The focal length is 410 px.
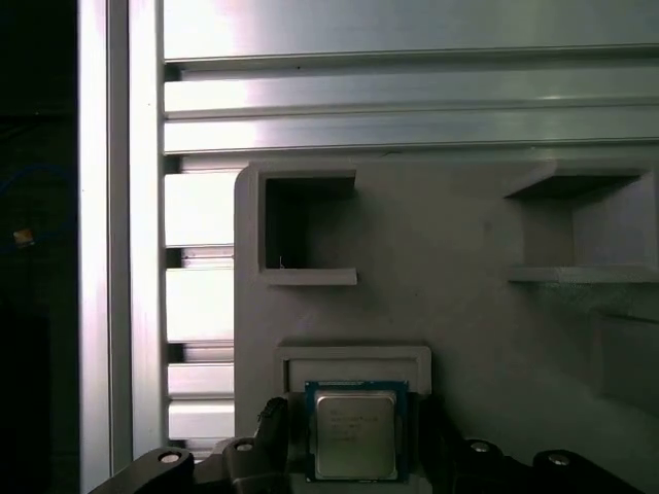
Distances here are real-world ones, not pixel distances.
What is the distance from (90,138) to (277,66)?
3.39 inches

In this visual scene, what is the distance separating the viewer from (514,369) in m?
0.160

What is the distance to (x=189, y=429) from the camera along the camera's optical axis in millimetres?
168

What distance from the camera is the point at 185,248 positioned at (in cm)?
17.4

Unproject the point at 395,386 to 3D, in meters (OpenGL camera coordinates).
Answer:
(0.025, -0.049, -0.149)

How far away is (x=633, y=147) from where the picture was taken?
0.560 ft

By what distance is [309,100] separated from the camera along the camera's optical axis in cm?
17.4

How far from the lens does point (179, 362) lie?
0.567ft

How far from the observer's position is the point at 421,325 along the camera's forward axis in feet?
0.529

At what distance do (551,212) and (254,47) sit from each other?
141 millimetres

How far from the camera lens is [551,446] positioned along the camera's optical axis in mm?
159

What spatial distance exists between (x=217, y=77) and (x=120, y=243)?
8.3 centimetres

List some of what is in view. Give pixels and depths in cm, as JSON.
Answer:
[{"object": "cpu", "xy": [355, 433], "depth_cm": 14.5}]

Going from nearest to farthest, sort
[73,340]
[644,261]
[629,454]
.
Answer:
[644,261] < [629,454] < [73,340]

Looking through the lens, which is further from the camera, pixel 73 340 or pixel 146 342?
pixel 73 340

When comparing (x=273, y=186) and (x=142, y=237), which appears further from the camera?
(x=142, y=237)

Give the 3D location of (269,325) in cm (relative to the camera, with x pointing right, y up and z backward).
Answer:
(-2.3, -2.9, -16.2)

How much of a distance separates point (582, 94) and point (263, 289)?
158 millimetres
